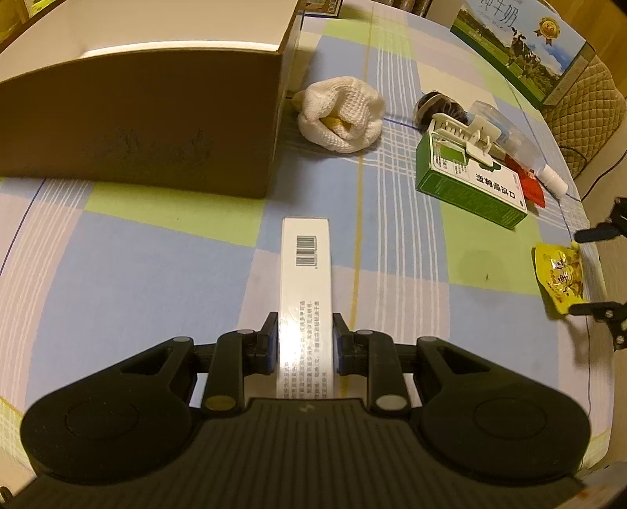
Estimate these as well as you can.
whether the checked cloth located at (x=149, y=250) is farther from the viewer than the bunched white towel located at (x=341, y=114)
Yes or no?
No.
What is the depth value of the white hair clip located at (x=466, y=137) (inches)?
Somewhere near 9.3 inches.
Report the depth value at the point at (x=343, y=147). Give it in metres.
Approximately 0.234 metres.
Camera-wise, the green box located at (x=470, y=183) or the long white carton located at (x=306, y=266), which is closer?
That's the long white carton.
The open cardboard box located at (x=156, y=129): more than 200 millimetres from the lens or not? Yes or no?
No.
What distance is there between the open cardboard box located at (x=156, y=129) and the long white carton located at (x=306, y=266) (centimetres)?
Looks like 11.9 centimetres.
